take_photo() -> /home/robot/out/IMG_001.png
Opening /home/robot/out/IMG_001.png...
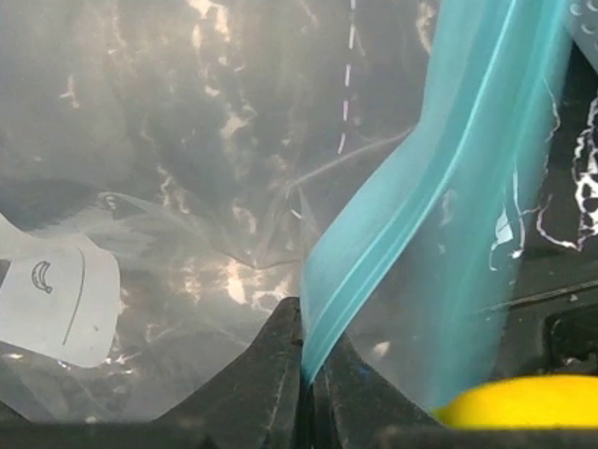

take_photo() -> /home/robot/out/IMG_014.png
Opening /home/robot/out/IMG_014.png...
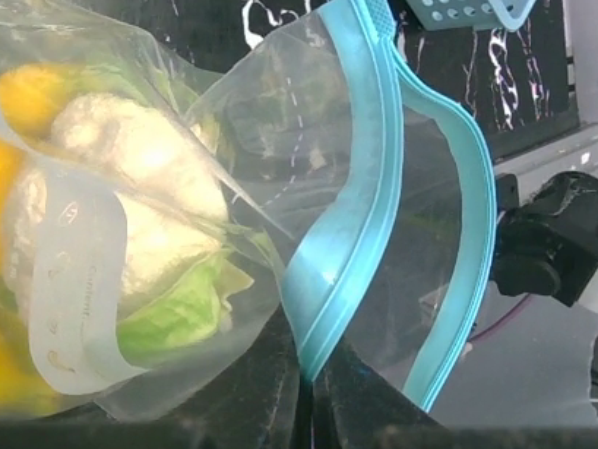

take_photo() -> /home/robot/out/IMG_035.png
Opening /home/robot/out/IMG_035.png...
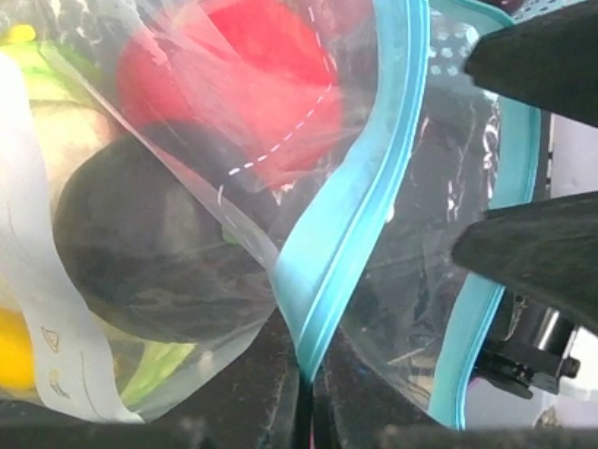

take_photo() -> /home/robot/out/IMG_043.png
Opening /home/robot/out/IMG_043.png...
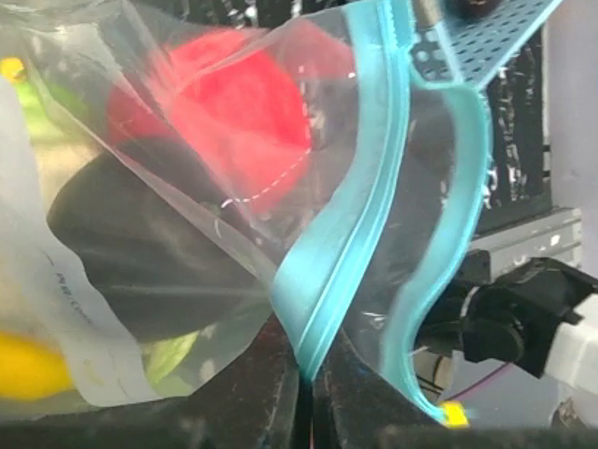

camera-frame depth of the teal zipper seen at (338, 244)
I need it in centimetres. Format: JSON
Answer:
{"estimate_cm": 10.5}
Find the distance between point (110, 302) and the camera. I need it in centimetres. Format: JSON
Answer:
{"estimate_cm": 19.6}
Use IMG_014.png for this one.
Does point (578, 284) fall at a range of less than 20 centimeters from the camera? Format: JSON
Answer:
{"estimate": false}
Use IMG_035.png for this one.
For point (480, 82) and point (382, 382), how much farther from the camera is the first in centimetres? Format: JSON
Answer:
{"estimate_cm": 8.5}
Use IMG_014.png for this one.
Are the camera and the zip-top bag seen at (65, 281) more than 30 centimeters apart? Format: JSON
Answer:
{"estimate": false}
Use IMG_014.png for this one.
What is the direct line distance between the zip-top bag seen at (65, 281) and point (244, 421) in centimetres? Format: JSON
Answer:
{"estimate_cm": 14.0}
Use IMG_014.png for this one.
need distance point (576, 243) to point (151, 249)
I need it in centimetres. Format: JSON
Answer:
{"estimate_cm": 30.8}
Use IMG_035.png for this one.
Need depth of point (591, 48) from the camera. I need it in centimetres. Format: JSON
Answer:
{"estimate_cm": 17.1}
